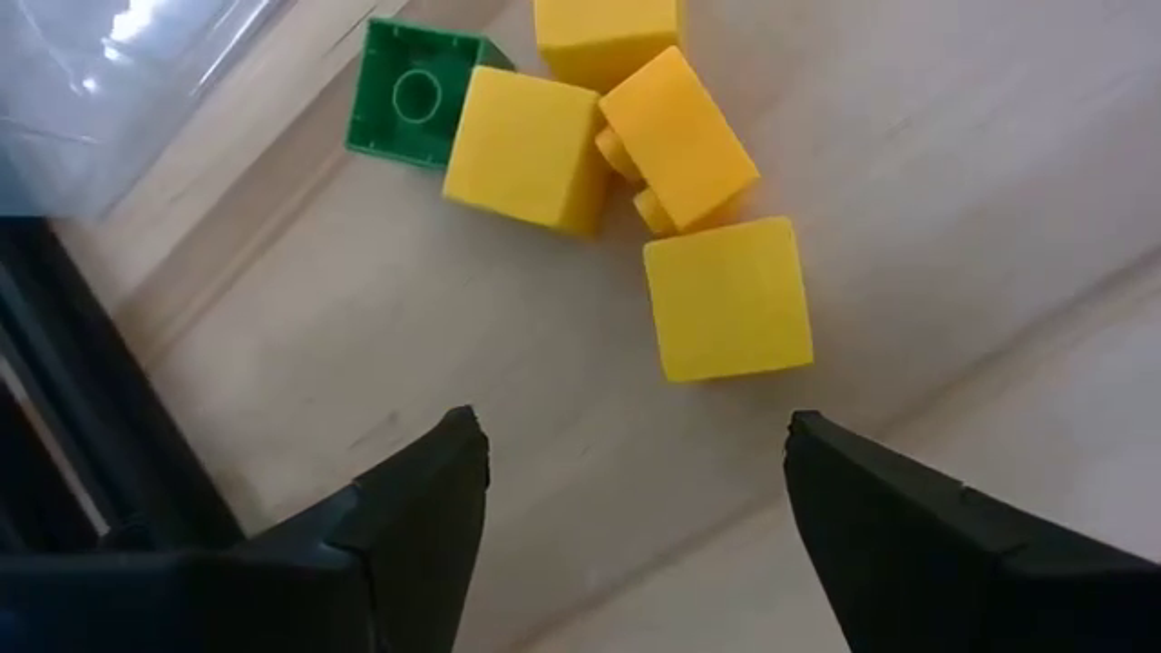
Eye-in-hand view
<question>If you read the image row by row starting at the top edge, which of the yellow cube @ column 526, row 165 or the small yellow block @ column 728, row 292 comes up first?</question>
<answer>the yellow cube</answer>
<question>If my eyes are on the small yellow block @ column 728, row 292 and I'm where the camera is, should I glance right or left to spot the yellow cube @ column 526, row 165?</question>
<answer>left</answer>
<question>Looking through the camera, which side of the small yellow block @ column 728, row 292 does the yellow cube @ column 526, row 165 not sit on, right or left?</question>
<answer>right</answer>
